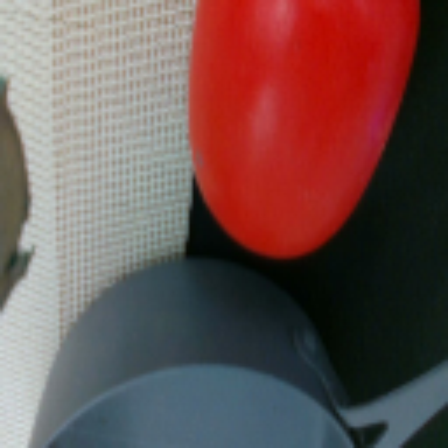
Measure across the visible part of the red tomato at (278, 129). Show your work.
True size ≈ 4.2 cm
Endpoints: (190, 129), (390, 129)
Size in the image = 390 - 190 = 200 px
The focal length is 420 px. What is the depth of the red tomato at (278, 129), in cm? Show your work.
Distance = focal length · true size / size in the image = 420 · 4.2 / 200 = 8.8 cm
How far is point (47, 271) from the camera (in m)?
0.14
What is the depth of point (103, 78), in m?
0.12
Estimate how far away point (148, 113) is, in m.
0.12
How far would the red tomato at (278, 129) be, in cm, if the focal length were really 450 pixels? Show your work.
Distance = focal length · true size / size in the image = 450 · 4.2 / 200 = 9.4 cm
